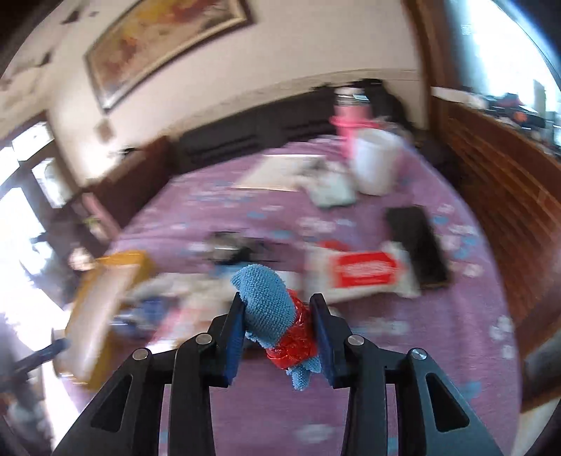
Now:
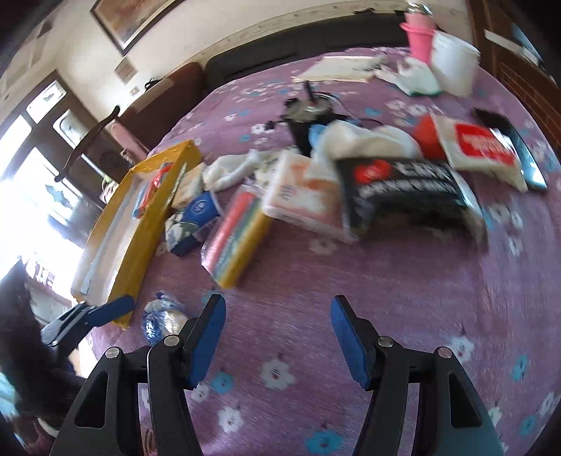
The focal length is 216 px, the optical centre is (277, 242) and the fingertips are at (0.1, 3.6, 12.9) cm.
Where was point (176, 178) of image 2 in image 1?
[132, 280]
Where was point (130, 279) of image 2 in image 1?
[101, 353]
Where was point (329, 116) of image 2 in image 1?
[237, 254]
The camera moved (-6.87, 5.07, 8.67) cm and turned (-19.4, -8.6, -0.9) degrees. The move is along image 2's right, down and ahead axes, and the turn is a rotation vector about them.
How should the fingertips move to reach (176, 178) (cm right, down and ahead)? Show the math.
Same point in image 1: (132, 280)
Lens distortion: too large to triangulate
Estimated depth ≈ 29.5 cm
Right of the camera ≈ -15.3 cm
Down from the camera ≈ -9.7 cm
From the fingertips = (right, down, depth) − fingertips = (-15.3, -9.7, 29.5) − (0.1, 3.6, 12.9) = (-15.4, -13.3, 16.6) cm
Between the fingers? no
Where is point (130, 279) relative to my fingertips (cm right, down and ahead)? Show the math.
Same point in image 1: (101, 353)
Lens distortion: too large to triangulate
Estimated depth ≈ 22.3 cm
Right of the camera ≈ -18.4 cm
Down from the camera ≈ 4.7 cm
From the fingertips = (right, down, depth) − fingertips = (-18.4, 4.7, 22.3) − (0.1, 3.6, 12.9) = (-18.5, 1.1, 9.4) cm
Between the fingers? no
